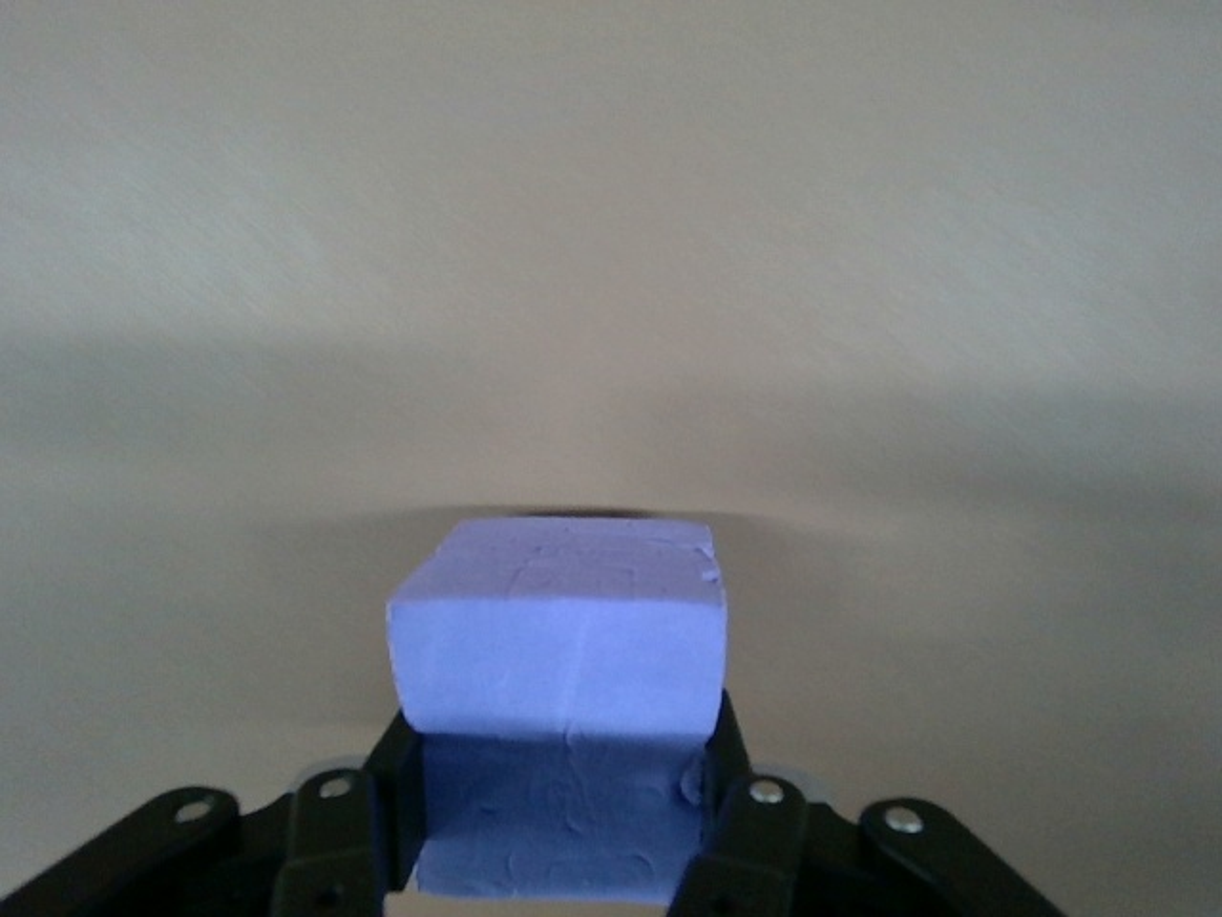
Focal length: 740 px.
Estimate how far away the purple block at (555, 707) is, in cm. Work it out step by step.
Real size ≈ 5.4 cm
Opposite edges: (401, 704), (716, 711)
Size in the image = sqrt((716 - 401)^2 + (711 - 704)^2) = 315 px
Distance = focal length * real size / size in the image = 740 * 5.4 / 315 = 12.7 cm
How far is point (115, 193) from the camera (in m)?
0.187
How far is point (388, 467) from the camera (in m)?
0.199
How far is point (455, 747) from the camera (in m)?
0.128
